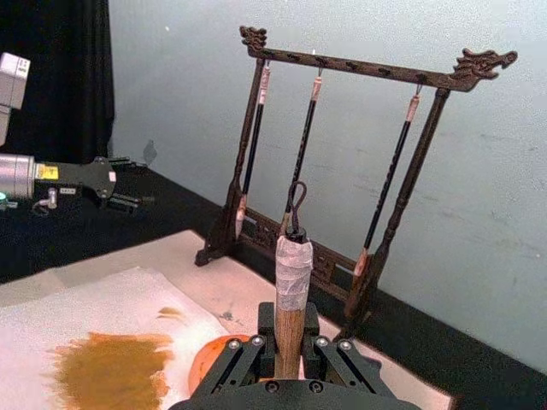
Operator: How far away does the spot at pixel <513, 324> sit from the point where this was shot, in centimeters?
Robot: About 47.6 cm
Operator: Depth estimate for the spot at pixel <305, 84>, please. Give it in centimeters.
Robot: About 61.0 cm
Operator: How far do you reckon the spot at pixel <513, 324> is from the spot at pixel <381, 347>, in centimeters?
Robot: About 20.0 cm
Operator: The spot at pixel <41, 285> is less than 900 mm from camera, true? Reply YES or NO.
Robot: YES
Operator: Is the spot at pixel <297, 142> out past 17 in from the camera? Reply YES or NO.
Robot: YES
